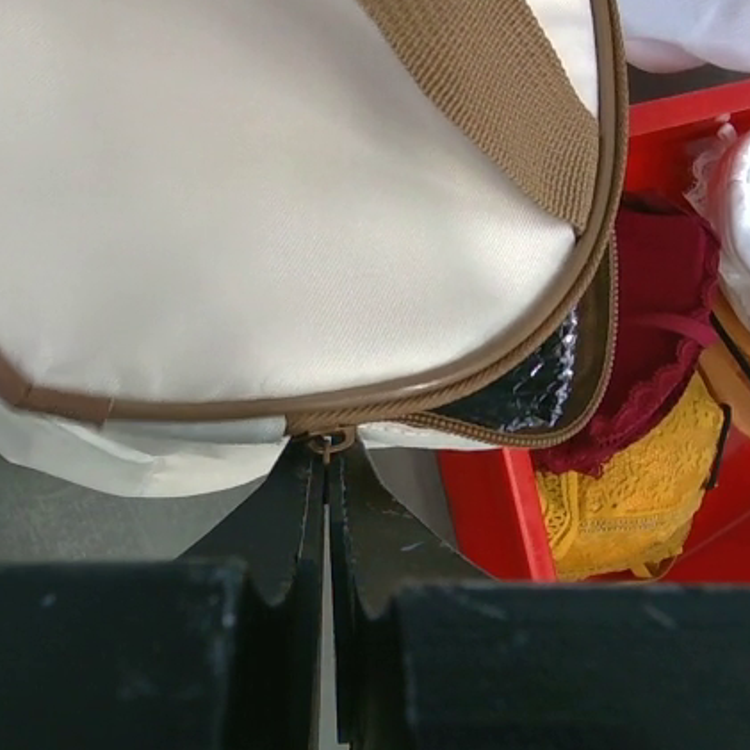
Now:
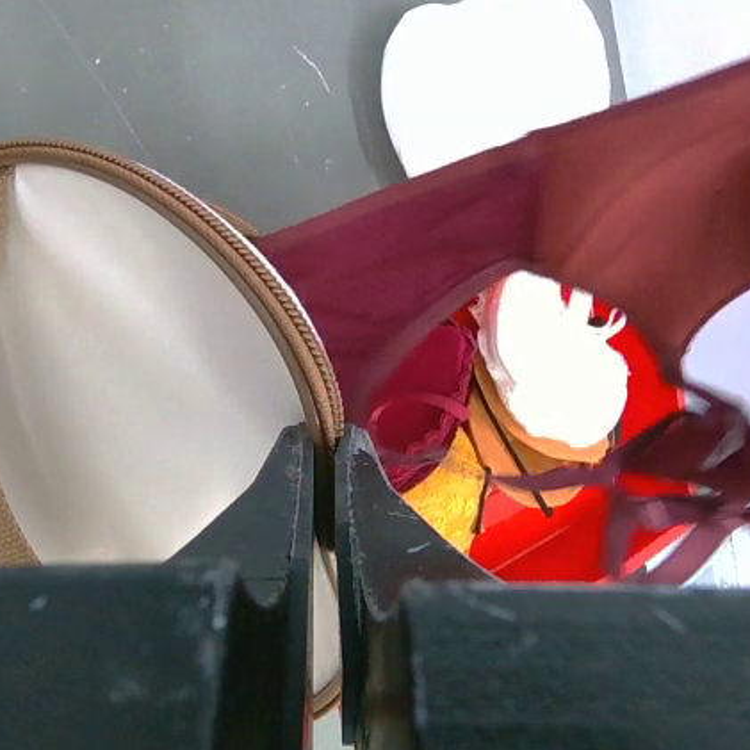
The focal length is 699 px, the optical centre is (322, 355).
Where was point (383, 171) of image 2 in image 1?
hidden
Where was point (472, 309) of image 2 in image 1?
[689, 194]
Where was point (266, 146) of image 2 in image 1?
hidden
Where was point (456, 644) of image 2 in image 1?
on the gripper
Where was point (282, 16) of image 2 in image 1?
out of view
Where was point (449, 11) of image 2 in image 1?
out of view
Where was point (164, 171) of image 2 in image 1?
hidden
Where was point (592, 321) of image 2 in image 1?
out of view
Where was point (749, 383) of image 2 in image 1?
out of view
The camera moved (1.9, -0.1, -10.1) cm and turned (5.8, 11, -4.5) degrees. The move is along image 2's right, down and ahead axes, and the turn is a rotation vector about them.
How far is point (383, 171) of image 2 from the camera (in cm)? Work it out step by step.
Match in image 1: hidden, so can't triangulate
Depth ≈ 53.1 cm
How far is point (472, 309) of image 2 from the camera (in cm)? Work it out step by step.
Match in image 1: (689, 194)
Lens distortion: small
Without the rotation = (689, 194) rotated by (-5.8, -11, 4.5) degrees = (535, 298)
Parallax in x = 535 − 472 = 63 px
Pixels from centre = 535 − 322 = 213 px
Depth = (focal length × move right − pixels from centre × move ahead) / parallax = (699 × 1.9 − 213 × (-10.1)) / 63 = (1328.1 − (-2151.3)) / 63 = 3479.4 / 63 = 55.2 cm
